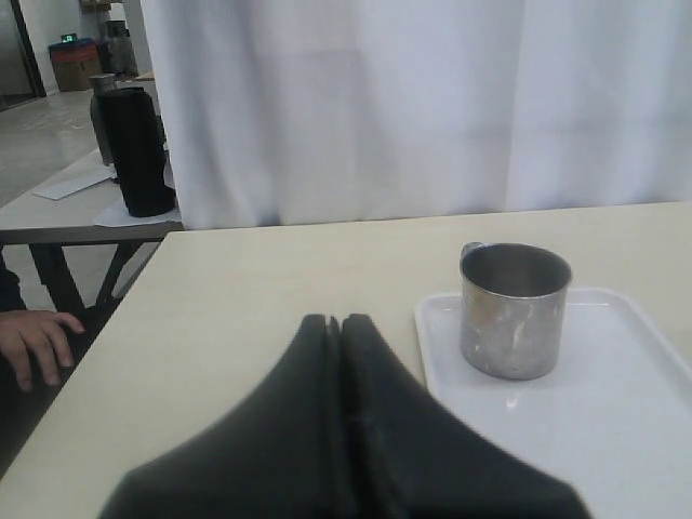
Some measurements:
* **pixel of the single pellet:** No single pellet visible.
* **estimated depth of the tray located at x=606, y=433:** 37.6 cm.
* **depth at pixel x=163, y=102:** 66.6 cm.
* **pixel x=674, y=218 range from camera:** 67.5 cm.
